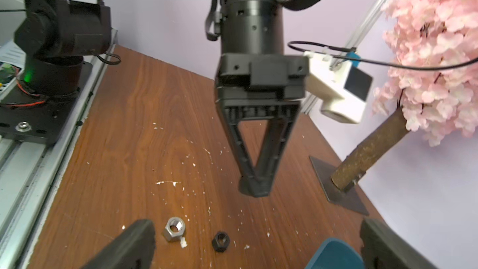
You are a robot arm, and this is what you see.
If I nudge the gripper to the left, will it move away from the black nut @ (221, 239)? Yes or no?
No.
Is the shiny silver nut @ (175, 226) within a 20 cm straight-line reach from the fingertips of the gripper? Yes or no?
No.
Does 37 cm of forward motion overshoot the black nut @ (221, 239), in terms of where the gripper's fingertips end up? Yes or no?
Yes.
